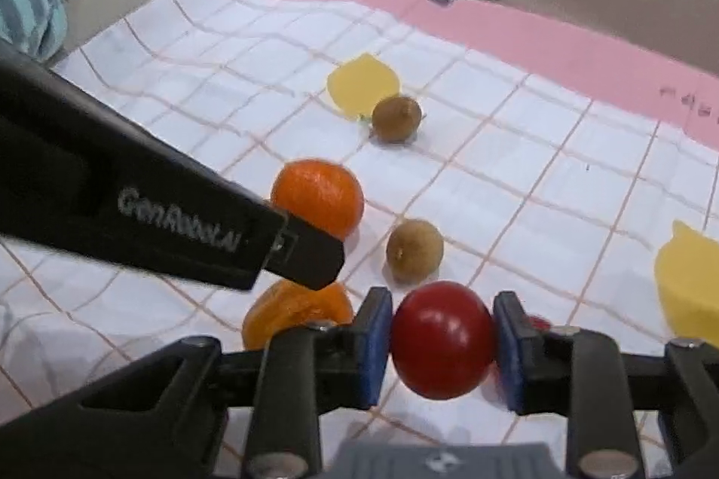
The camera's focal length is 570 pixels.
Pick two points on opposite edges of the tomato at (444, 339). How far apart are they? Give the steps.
Actual size ≈ 3.0 cm
Endpoints: (444, 281), (444, 400)
Apparent size = 400 - 281 = 119 px
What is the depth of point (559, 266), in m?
0.262
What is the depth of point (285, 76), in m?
0.365
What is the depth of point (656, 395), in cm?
8.5
